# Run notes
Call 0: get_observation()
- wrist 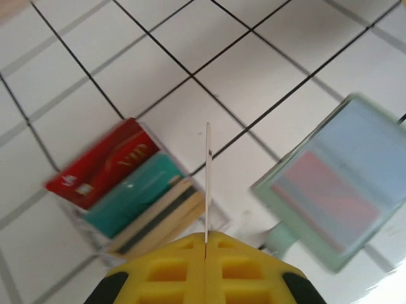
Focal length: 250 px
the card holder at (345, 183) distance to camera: 24.1 cm
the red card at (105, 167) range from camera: 22.4 cm
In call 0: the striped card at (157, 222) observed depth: 21.7 cm
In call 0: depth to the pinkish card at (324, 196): 24.0 cm
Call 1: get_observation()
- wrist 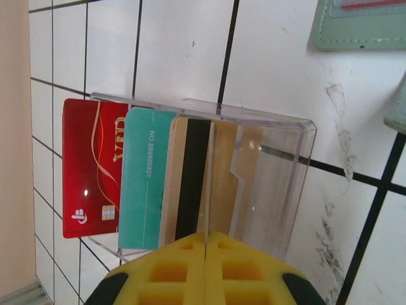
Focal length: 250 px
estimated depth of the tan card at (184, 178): 12.5 cm
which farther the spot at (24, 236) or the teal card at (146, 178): the spot at (24, 236)
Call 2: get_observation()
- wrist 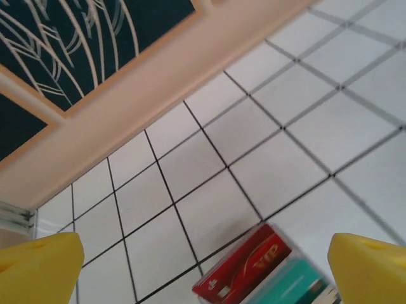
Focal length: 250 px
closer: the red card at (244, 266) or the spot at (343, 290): the spot at (343, 290)
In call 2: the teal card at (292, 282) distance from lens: 21.6 cm
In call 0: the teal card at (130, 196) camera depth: 21.5 cm
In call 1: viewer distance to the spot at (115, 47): 24.3 cm
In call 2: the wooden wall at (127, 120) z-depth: 53.1 cm
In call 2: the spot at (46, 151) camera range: 50.9 cm
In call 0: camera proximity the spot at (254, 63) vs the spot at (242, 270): the spot at (242, 270)
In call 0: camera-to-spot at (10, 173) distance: 30.3 cm
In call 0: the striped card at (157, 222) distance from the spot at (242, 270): 15.6 cm
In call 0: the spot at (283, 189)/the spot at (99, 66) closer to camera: the spot at (283, 189)
